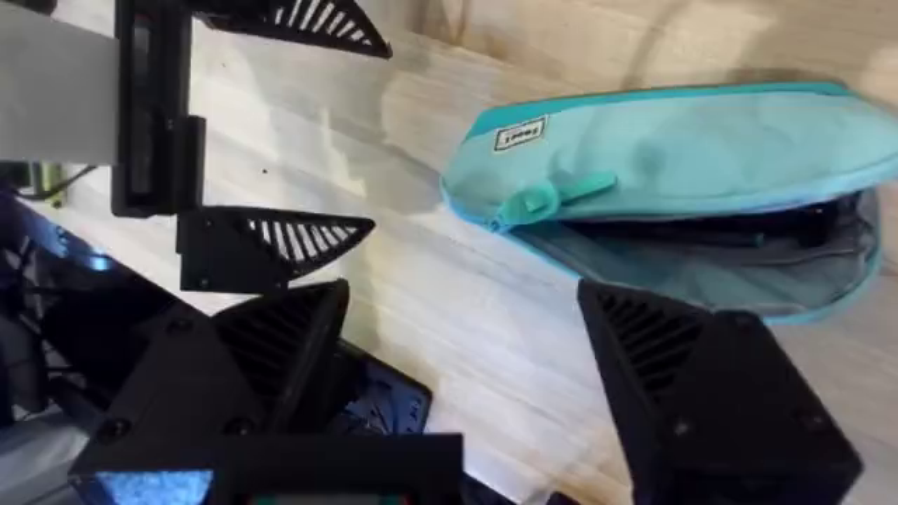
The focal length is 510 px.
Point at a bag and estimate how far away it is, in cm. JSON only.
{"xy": [691, 191], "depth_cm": 23.6}
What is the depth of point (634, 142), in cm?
25.4
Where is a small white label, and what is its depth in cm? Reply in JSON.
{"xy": [525, 132], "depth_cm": 29.9}
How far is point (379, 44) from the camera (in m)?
0.285
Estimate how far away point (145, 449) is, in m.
0.103
